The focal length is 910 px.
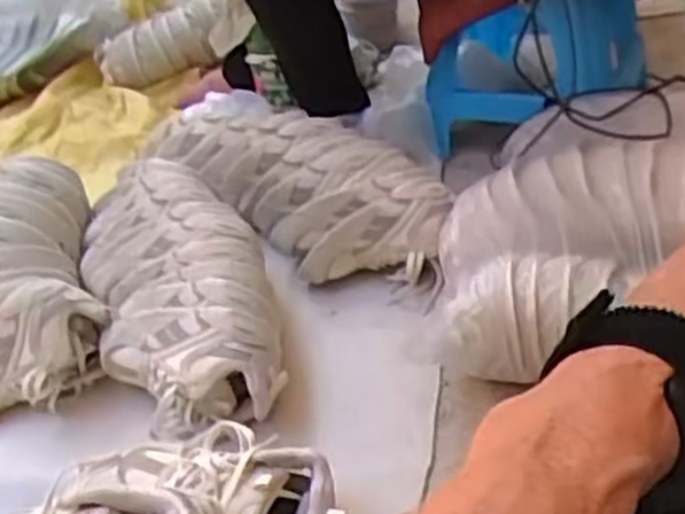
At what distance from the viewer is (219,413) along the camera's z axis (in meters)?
1.006

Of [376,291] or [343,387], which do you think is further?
[376,291]

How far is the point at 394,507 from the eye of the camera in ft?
2.893

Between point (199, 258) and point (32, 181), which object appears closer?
point (199, 258)

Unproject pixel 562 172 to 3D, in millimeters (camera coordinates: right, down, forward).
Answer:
(266, -102, 1098)

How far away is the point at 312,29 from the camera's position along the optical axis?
1.434m

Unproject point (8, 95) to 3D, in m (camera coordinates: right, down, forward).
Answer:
(-0.748, -0.361, 2.039)

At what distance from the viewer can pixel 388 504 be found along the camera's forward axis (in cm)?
88.2

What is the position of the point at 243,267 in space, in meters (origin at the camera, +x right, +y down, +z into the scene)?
(-0.115, 0.013, 1.063)

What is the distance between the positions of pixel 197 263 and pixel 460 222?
31.9cm

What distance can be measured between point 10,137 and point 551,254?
121.6 cm

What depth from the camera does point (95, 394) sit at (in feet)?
3.602

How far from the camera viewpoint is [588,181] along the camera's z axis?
3.494 feet

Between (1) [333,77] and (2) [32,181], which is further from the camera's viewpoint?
(1) [333,77]

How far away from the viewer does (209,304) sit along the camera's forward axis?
99.5cm

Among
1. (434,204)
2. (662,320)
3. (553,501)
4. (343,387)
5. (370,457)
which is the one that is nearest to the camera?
(553,501)

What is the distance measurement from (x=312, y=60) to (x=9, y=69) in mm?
857

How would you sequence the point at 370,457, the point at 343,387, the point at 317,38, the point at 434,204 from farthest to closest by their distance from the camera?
the point at 317,38
the point at 434,204
the point at 343,387
the point at 370,457

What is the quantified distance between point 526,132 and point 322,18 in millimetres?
382

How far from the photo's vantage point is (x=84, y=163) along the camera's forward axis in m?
1.686

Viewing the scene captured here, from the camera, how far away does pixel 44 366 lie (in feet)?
3.392

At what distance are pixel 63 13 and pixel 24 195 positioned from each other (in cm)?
95.2

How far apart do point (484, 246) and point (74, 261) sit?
572 millimetres
